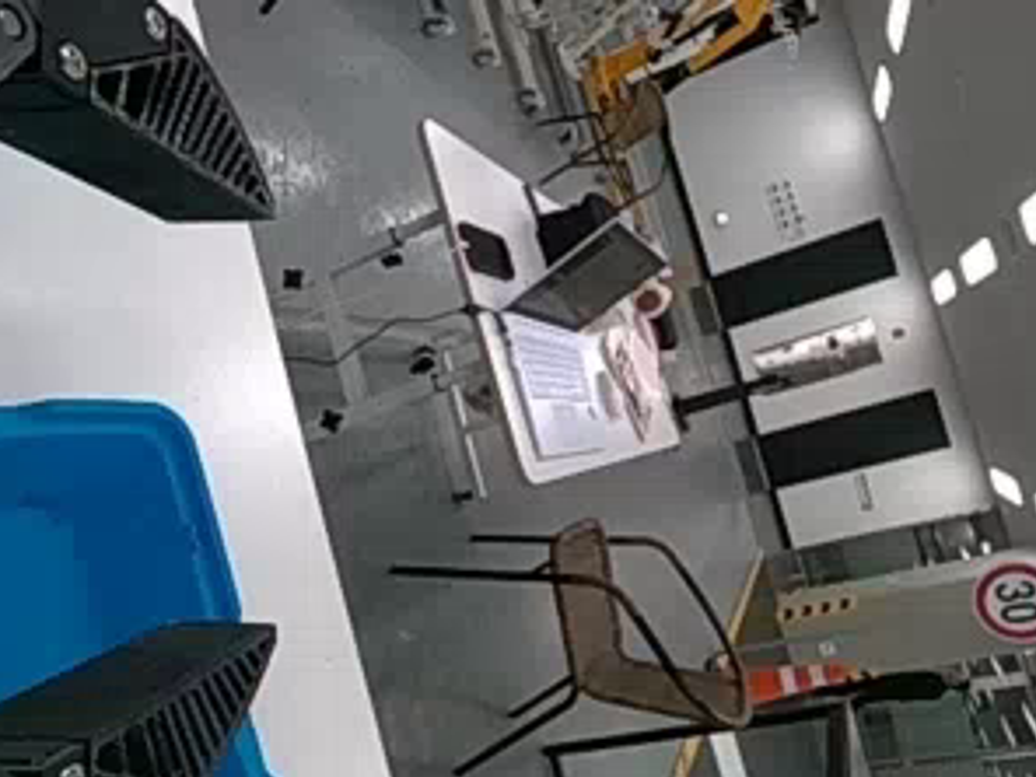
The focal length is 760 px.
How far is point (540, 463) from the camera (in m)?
1.179
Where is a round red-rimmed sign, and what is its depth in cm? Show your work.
Pixel: (1016, 593)
Edge pixels: (1020, 565), (1020, 642)
Size in the image = 642 - 565 = 77 px
Physical size: about 43.7 cm
Depth = focal length * physical size / size in the image = 760 * 43.7 / 77 = 431.3 cm
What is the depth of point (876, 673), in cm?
740.7
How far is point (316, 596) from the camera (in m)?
0.552
